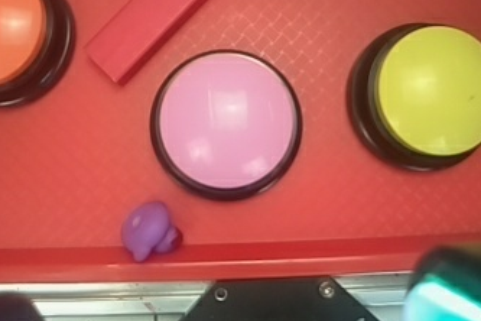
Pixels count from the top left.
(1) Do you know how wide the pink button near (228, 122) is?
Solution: 8.0 centimeters
